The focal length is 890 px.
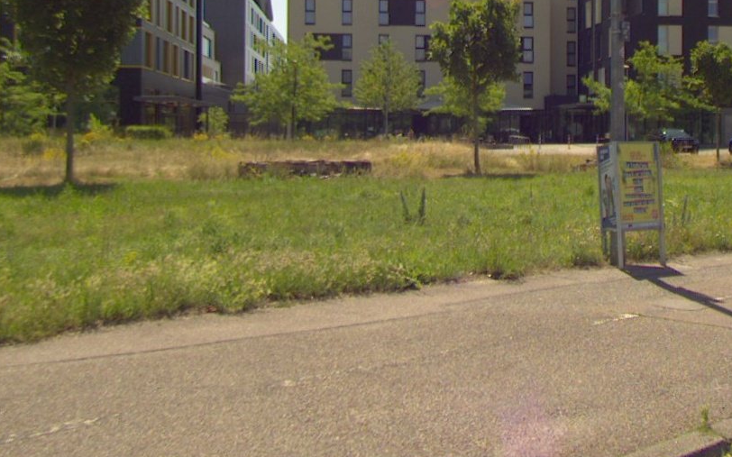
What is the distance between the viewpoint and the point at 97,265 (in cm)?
820

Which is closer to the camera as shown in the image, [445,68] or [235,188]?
[235,188]

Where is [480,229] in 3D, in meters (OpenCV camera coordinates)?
(1.36, 0.01, 10.54)

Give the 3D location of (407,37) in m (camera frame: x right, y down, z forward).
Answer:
(3.59, -15.94, 76.53)

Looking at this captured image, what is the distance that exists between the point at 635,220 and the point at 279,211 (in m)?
5.99

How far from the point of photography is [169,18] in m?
77.4

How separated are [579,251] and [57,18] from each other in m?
14.9

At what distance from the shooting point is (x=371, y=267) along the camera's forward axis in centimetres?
776

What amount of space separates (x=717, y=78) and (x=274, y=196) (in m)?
22.5

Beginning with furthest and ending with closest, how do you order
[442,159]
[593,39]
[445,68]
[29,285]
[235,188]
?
[593,39]
[442,159]
[445,68]
[235,188]
[29,285]

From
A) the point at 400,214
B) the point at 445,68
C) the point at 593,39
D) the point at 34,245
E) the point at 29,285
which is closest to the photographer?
the point at 29,285

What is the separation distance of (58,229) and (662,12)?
209ft

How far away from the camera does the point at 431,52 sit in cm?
2681

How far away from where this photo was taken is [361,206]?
14.3 m

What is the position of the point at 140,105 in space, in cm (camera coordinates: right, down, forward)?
(-1665, -882, 6747)

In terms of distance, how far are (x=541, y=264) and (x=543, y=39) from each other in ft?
233

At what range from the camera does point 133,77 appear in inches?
2645

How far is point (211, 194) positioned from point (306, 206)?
3.55 meters

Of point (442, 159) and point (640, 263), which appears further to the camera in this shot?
point (442, 159)

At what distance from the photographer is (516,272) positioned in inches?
327

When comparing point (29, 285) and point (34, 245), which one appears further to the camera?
point (34, 245)

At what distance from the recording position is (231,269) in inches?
283

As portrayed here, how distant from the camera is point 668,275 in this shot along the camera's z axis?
8.40 m
